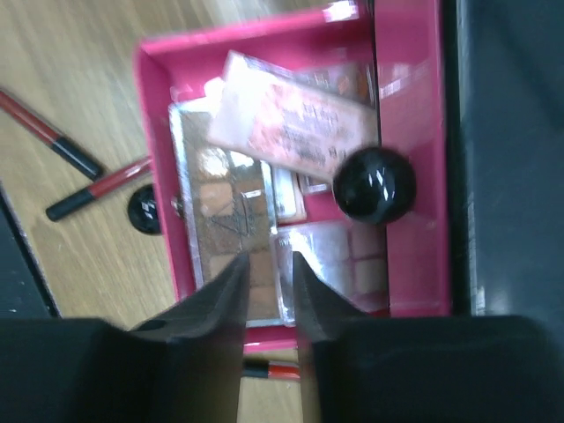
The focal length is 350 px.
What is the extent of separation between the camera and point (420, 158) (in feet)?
0.384

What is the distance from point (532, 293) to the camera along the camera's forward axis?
0.338 ft

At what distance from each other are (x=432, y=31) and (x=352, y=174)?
50 millimetres

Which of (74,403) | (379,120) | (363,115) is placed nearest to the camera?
(74,403)

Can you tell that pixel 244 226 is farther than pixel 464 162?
Yes

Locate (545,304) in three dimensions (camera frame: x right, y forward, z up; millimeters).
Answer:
(79, 104, -28)

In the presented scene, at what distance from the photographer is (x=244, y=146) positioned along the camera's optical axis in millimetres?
173

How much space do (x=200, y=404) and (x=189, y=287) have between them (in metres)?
0.135

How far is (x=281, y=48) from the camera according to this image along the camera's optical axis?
7.25 inches

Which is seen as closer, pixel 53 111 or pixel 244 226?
pixel 244 226

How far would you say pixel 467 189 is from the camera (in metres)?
0.099

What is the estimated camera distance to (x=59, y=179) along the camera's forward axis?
0.876 ft

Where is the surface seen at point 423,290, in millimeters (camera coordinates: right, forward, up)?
(50, 125, -28)

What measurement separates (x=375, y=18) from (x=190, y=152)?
4.48 inches

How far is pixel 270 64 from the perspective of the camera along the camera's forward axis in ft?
0.622

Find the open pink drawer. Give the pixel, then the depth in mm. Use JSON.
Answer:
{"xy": [410, 132], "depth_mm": 124}

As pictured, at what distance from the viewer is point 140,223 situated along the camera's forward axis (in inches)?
7.54

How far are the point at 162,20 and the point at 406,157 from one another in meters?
0.228
